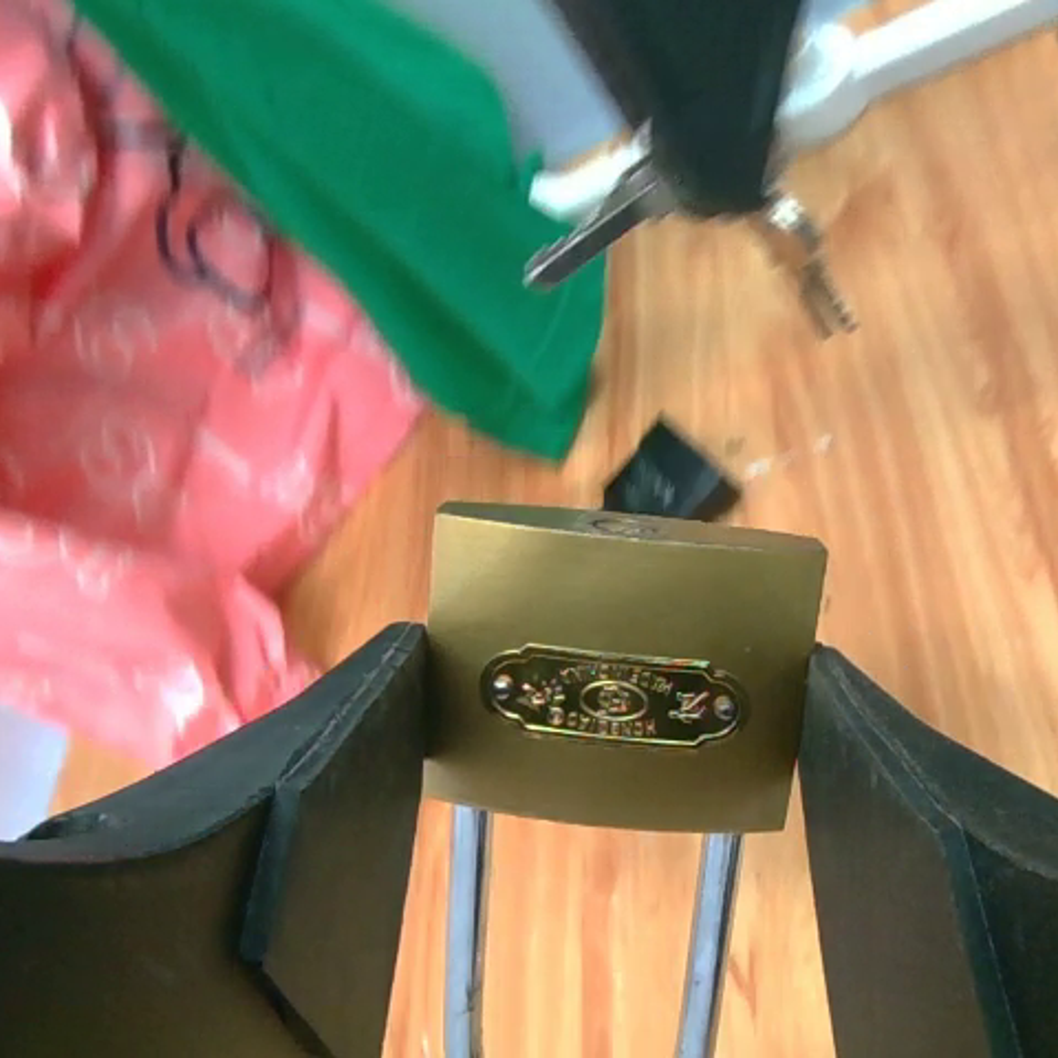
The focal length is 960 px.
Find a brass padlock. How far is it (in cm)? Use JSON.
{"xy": [620, 622], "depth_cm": 13.5}
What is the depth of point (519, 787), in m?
0.14
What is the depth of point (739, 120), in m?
0.15
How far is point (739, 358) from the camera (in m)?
0.48
